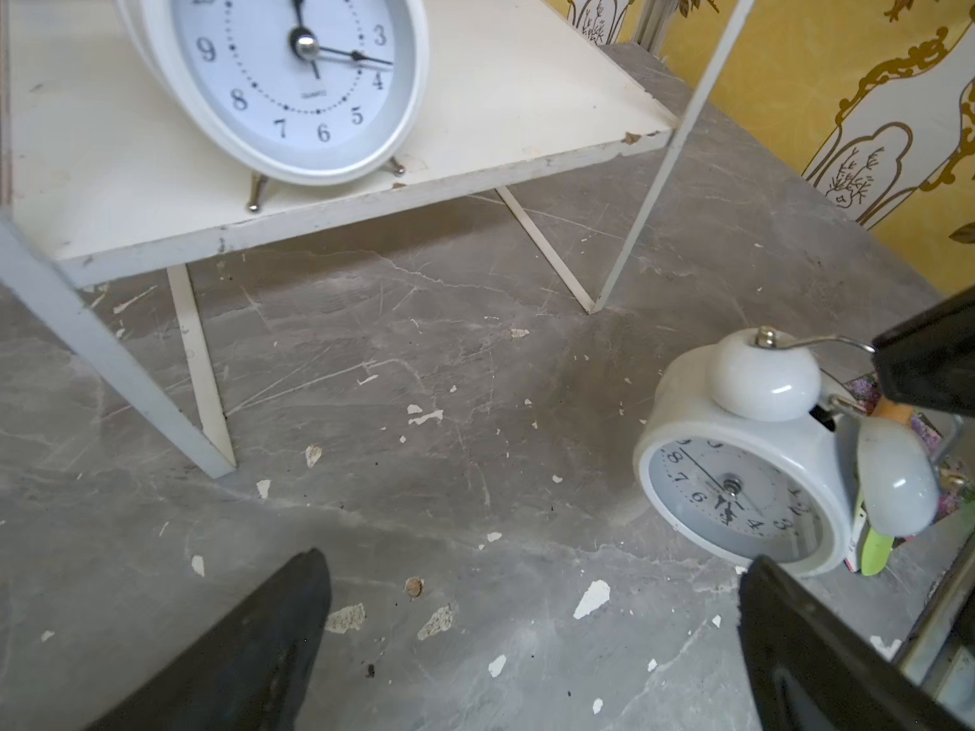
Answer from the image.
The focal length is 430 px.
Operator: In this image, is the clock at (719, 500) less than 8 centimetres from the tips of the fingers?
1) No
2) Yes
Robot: 1) No
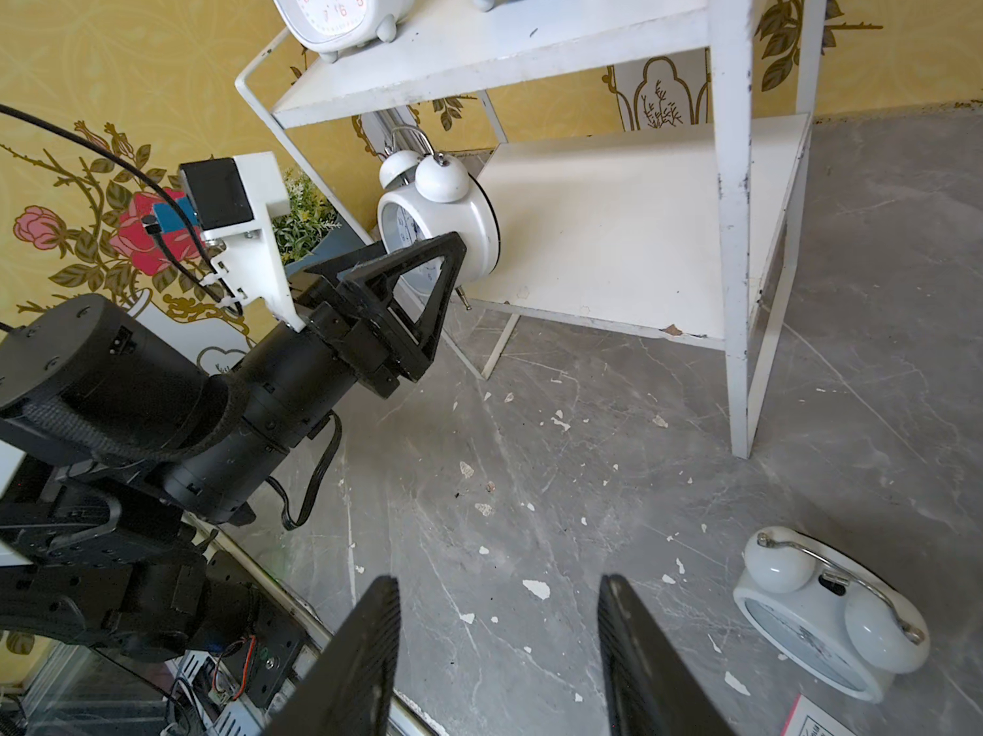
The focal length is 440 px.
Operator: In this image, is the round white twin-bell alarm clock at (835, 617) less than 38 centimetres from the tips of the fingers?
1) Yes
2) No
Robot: 1) Yes
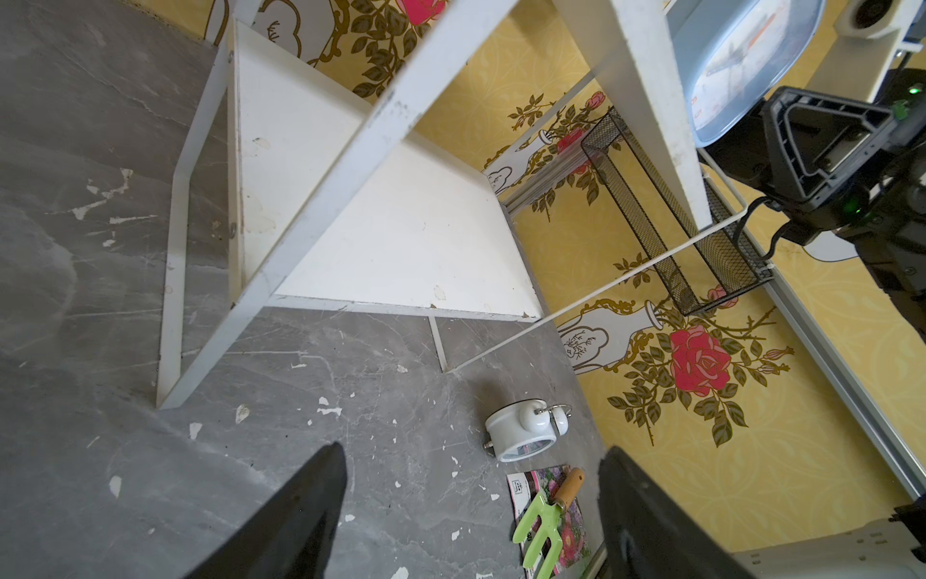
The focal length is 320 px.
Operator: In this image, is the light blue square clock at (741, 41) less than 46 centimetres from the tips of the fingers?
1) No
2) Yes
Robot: 2) Yes
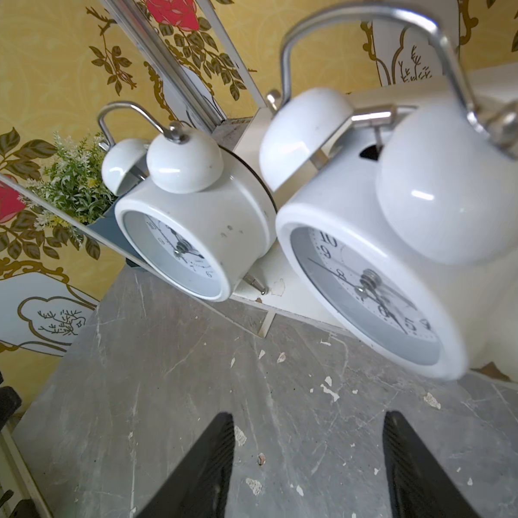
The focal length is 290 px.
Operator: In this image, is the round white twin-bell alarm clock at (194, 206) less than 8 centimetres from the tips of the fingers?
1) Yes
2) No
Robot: 2) No
